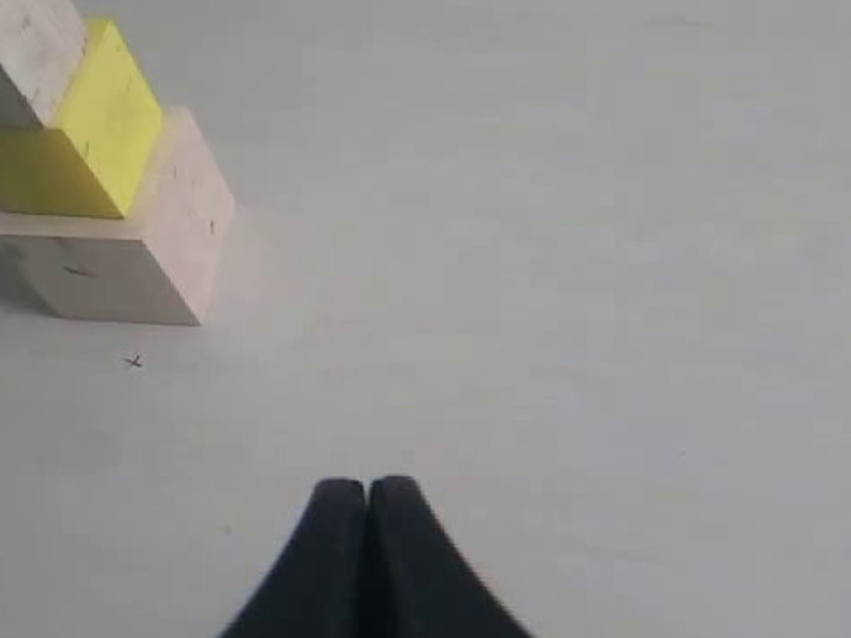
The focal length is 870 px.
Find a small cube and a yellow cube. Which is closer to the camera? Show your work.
Small cube: pixel (143, 267), depth ≈ 40.3 cm
Yellow cube: pixel (80, 166), depth ≈ 35.6 cm
Comparison: 35.6 < 40.3
Answer: yellow cube
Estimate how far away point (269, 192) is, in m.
0.485
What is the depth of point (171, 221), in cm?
40.5
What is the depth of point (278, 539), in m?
0.384
